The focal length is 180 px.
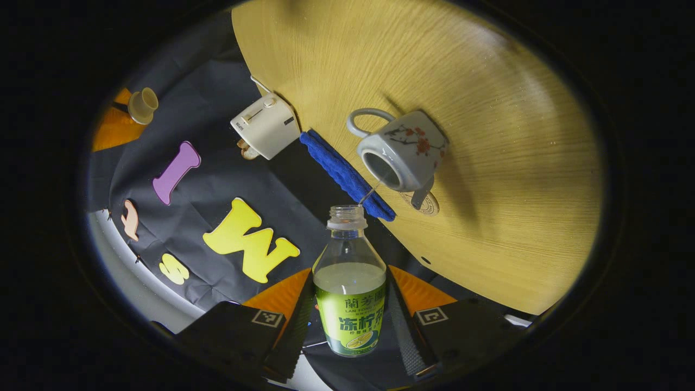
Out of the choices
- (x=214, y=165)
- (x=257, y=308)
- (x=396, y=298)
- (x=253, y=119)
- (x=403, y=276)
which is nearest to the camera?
(x=257, y=308)

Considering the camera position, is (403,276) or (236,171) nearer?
(403,276)

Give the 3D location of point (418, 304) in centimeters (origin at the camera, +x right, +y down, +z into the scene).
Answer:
(4.3, 7.3, 7.9)

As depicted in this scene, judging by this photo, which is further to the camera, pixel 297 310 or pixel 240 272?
pixel 240 272

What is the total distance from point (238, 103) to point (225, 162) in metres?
0.27

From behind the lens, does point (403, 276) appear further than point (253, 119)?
No

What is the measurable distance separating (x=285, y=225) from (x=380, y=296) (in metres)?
0.54

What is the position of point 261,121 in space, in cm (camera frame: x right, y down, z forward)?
(-20.8, -21.0, 34.6)

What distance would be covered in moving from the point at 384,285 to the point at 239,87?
0.80 metres

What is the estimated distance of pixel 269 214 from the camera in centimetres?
57.3

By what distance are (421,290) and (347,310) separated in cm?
5.5

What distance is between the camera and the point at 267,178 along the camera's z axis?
562mm

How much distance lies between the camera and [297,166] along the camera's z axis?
58.9cm

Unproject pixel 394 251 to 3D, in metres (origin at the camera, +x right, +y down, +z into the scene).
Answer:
(0.212, 0.273, 0.720)

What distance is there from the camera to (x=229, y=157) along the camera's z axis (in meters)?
0.52

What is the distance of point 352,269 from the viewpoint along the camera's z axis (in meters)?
0.11

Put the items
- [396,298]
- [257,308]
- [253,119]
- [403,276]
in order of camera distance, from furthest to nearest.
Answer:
[253,119] > [403,276] > [396,298] > [257,308]

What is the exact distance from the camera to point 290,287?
0.337 ft

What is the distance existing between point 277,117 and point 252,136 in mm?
83

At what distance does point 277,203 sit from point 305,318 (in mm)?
543

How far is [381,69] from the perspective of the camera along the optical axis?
0.09m

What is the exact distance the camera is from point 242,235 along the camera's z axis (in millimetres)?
553

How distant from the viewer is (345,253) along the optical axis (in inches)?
4.68
